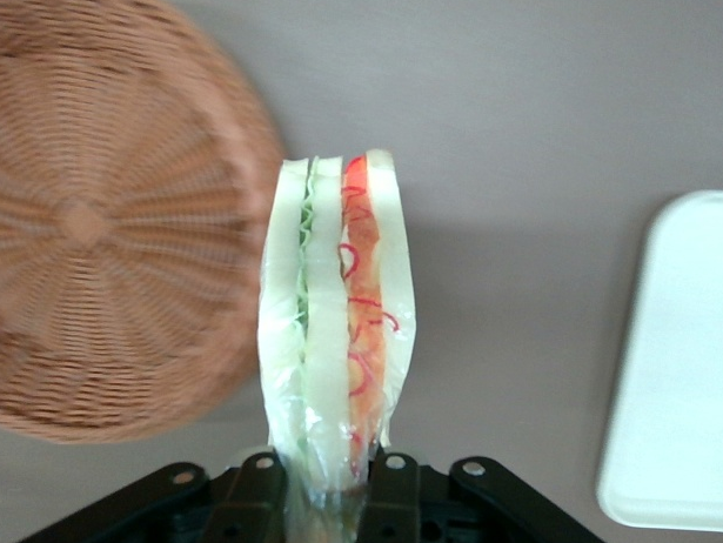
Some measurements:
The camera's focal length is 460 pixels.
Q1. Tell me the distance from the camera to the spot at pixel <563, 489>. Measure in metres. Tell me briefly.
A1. Depth: 0.364m.

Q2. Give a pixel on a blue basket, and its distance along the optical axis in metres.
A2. I can't tell, because I don't see any blue basket.

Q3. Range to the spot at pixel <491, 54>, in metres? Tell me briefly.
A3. The camera is 0.288m from the spot at pixel <491, 54>.

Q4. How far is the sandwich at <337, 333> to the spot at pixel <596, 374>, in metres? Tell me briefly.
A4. Around 0.289m, point to point.

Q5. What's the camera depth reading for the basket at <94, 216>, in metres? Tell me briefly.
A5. Close to 0.315m.

